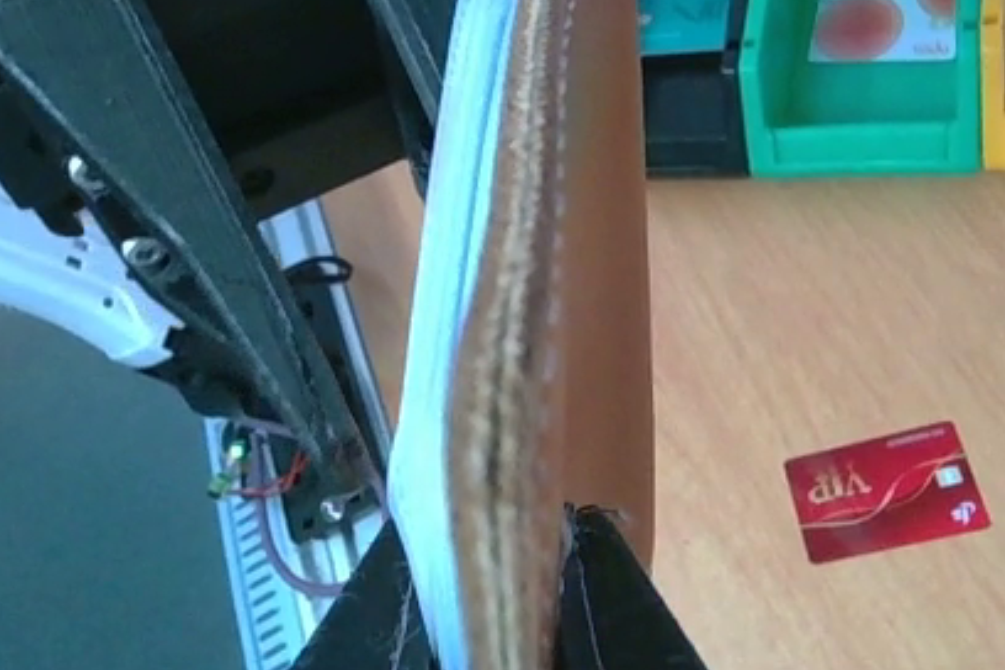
What's the physical length of the red credit card at pixel (887,491)? Measure in cm.
At its longest, the red credit card at pixel (887,491) measures roughly 8.4 centimeters.
I'm wondering whether the red credit card at pixel (887,491) is less wide than 12 centimeters. Return a boolean.
True
What's the camera depth reading for the red credit card at pixel (887,491)? Measure in cm.
The depth of the red credit card at pixel (887,491) is 47.4 centimeters.
